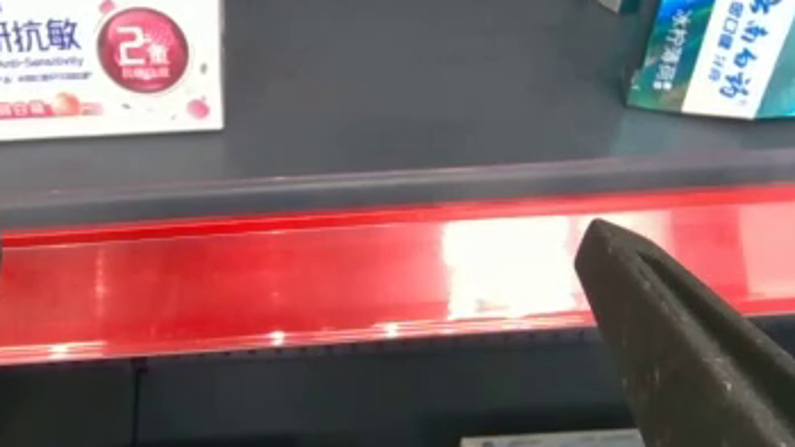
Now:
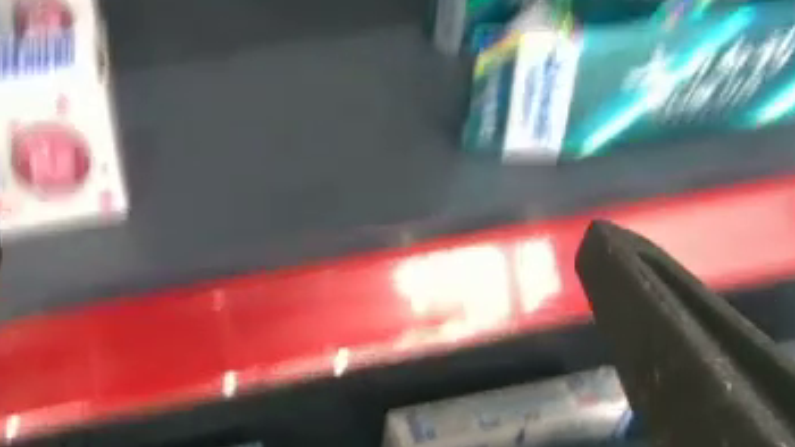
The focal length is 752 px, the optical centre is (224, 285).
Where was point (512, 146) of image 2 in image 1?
[693, 106]
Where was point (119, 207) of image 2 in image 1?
[213, 118]
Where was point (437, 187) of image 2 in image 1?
[594, 141]
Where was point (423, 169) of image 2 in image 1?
[577, 121]
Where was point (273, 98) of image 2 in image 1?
[399, 37]
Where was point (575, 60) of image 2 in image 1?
out of view
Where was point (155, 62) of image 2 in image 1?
out of view
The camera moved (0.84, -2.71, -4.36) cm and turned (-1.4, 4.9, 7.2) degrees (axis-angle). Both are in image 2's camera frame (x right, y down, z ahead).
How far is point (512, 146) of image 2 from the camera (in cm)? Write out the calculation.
Match in image 1: (693, 106)
Lens distortion: small
With the camera's turn undone = (693, 106) rotated by (1.4, -4.9, -7.2) degrees = (585, 44)
Parallax in y = 44 − 146 = -102 px
Pixels from centre = 44 − 285 = -241 px
Depth = (focal length × move down − pixels from centre × move ahead) ÷ parallax = (752 × (-2.71) − (-241) × (-4.36)) ÷ (-102) = (-2037.92 − 1050.76) ÷ (-102) = -3088.68 ÷ (-102) = 30.3 cm
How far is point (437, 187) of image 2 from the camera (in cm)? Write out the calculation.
Match in image 1: (594, 141)
Lens distortion: small
With the camera's turn undone = (594, 141) rotated by (1.4, -4.9, -7.2) degrees = (498, 87)
Parallax in y = 87 − 187 = -100 px
Pixels from centre = 87 − 285 = -198 px
Depth = (focal length × move down − pixels from centre × move ahead) ÷ parallax = (752 × (-2.71) − (-198) × (-4.36)) ÷ (-100) = (-2037.92 − 863.28) ÷ (-100) = -2901.2 ÷ (-100) = 29.0 cm
